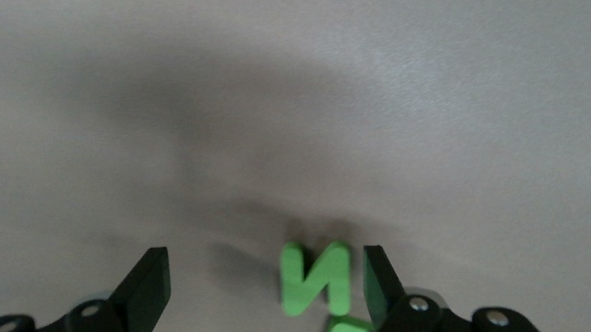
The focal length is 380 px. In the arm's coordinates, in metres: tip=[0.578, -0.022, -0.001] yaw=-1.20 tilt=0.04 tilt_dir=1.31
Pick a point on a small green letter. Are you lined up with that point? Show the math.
Small green letter: at (301, 288)
Where the gripper would land: (267, 249)
Error right in the picture ≈ 0.016 m
Error up in the picture ≈ -0.015 m
Picture right, in the arm's axes = (cos(yaw), sin(yaw)) = (cos(-1.20), sin(-1.20)) = (0.362, -0.932)
Picture up, in the arm's axes = (-sin(yaw), cos(yaw)) = (0.932, 0.362)
Move = error right × picture right + error up × picture up = 0.016 × (0.362, -0.932) + (-0.015) × (0.932, 0.362) = (-0.008, -0.020) m
Target = tip + move = (0.578, -0.022) + (-0.008, -0.020) = (0.570, -0.042) m
Length of the move = √((-0.008)² + (-0.020)²) = 0.022 m
Lined up (within 0.02 m)? 0.022 ≥ 0.02, so no
